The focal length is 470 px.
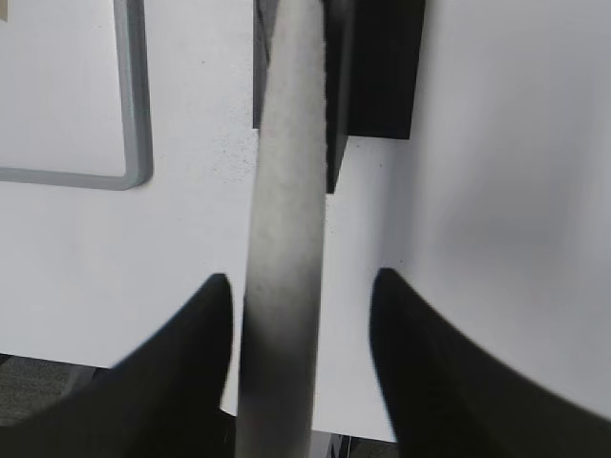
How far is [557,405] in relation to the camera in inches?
2.65

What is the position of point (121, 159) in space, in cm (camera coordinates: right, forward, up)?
(-9.8, 24.9, 2.7)

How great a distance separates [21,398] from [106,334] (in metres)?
1.203

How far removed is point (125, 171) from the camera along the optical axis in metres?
0.250

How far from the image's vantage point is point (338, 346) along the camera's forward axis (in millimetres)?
274

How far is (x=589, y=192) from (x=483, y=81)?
0.247 ft

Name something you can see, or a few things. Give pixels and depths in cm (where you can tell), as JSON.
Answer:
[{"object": "stand", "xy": [378, 68], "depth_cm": 21.9}, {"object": "knife", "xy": [287, 239]}]

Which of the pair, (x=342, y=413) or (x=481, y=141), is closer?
(x=481, y=141)

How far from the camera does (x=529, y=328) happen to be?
25.5 cm

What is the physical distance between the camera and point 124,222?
0.266 m

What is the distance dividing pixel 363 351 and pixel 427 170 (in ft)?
0.369

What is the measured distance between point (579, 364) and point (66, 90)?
1.012 ft

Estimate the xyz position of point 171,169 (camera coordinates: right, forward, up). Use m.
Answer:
(-0.073, 0.252, 0.023)

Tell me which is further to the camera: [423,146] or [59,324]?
[59,324]

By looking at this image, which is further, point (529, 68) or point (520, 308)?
point (520, 308)

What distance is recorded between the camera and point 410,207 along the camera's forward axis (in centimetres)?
24.2

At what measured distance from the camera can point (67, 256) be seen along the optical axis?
277 mm

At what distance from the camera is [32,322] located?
0.968 feet
